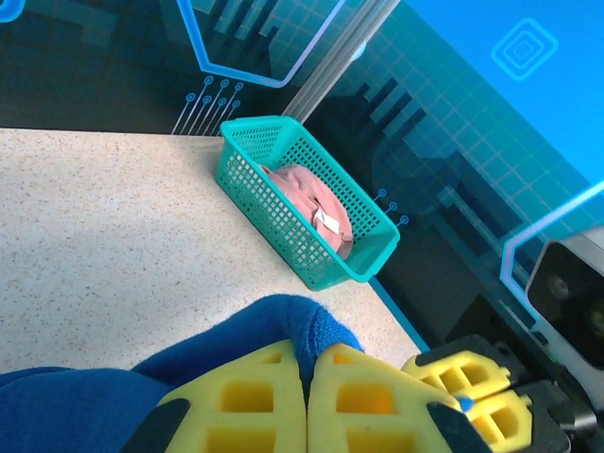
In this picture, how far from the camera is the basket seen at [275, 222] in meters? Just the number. 0.62
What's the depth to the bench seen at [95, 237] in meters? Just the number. 0.46
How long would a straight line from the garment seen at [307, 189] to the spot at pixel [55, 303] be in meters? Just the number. 0.45
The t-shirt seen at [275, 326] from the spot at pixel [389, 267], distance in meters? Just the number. 0.73
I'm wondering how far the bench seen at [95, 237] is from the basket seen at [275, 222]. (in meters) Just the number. 0.27
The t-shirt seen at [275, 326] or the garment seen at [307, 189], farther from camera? garment
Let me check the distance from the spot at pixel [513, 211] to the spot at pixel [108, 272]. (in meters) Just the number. 0.64
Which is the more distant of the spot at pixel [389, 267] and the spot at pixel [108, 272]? spot at pixel [389, 267]
